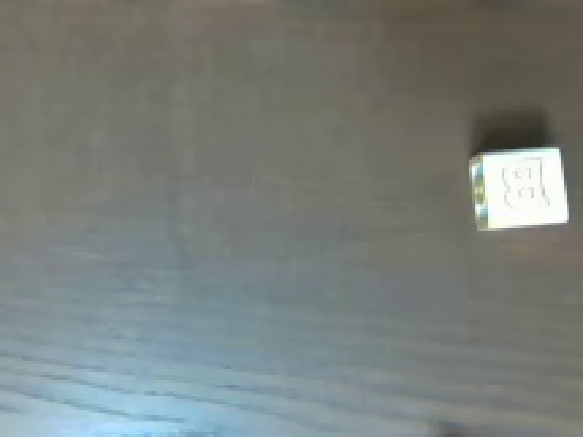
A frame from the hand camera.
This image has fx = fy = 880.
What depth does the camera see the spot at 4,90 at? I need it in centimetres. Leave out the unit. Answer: 38.3
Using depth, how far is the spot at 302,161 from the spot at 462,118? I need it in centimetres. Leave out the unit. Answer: 7.1
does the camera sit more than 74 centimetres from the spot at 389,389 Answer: No
